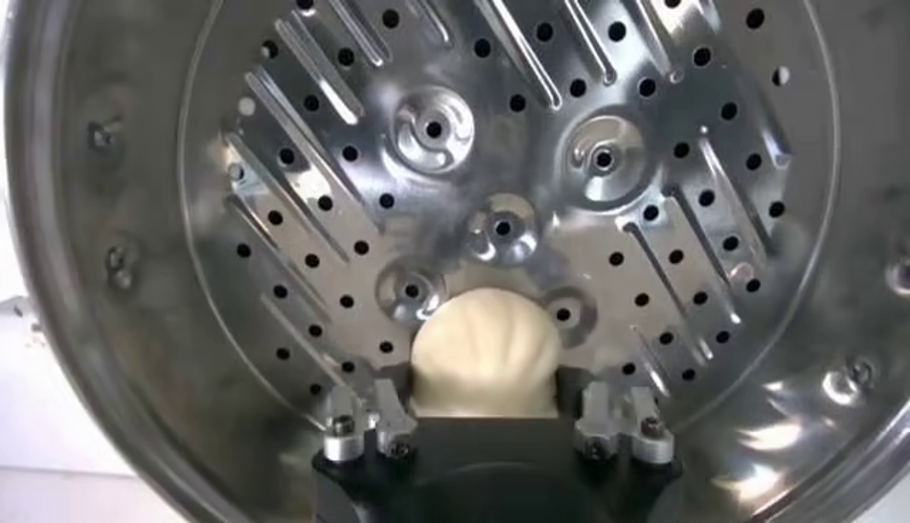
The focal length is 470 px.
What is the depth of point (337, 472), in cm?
13.6
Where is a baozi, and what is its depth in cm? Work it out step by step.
Location: (488, 351)
Endpoints: (412, 351), (561, 354)
Size in the image = sqrt((561 - 412)**2 + (354 - 351)**2) = 149 px
True size ~ 7.4 cm
Distance = focal length * true size / size in the image = 470 * 7.4 / 149 = 23.3 cm
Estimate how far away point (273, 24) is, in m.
0.180
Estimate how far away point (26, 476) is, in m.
0.436
